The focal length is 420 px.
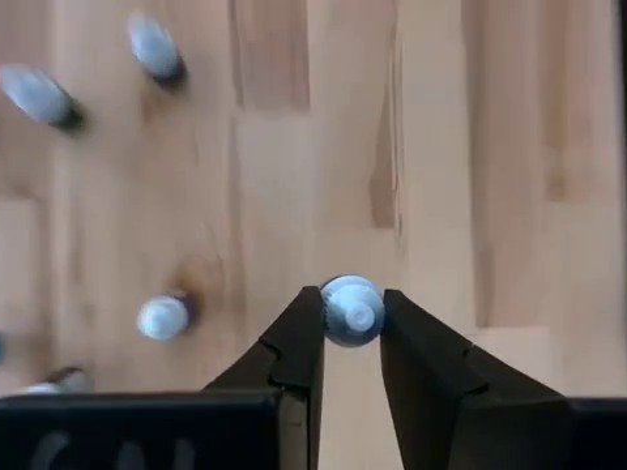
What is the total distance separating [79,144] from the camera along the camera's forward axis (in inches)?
8.57

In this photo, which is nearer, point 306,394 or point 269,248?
point 306,394

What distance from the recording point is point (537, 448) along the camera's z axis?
0.04 metres

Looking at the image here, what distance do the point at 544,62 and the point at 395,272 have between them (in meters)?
0.15

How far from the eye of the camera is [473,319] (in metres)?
0.23

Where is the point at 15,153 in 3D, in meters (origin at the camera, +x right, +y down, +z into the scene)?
(-0.151, -0.041, 0.215)

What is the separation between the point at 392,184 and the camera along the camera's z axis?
0.754ft

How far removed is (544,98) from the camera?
0.24 metres

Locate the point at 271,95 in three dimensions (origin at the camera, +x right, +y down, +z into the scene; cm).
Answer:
(-2.3, -7.4, 22.6)

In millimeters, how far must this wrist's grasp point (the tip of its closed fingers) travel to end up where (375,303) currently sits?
9

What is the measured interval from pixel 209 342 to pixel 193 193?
3.06 inches

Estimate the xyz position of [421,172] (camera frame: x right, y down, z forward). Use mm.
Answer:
(59, -34, 231)

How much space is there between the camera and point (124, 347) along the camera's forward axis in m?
0.22

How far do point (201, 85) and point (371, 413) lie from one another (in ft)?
0.64

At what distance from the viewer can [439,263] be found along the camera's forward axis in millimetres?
230

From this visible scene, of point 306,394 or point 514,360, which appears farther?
point 514,360

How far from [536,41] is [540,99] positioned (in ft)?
0.11

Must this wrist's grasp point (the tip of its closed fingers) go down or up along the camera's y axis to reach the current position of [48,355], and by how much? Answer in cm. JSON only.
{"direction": "down", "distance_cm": 4.1}

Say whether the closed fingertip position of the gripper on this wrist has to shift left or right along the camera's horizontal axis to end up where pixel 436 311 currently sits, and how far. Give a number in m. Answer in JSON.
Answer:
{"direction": "right", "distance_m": 0.055}

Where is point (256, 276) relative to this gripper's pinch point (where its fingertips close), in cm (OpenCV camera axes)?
(-4.2, 0.2, 11.4)

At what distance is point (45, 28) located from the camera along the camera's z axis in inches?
8.59

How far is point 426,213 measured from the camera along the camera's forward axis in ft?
0.76

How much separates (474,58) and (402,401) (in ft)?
0.71

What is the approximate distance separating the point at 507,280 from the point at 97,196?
0.22 metres
